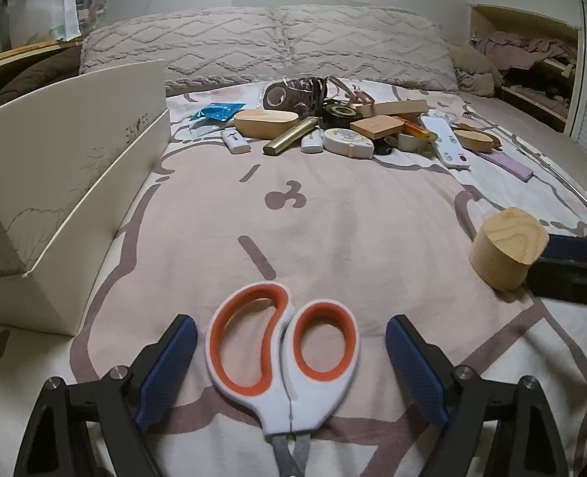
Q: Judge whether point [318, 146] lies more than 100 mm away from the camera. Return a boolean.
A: true
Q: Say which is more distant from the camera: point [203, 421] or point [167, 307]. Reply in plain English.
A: Point [167, 307] is deeper.
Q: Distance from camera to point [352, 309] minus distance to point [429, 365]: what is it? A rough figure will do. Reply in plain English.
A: Roughly 46 mm farther from the camera.
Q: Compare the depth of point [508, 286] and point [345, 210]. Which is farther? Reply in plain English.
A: Probably point [345, 210].
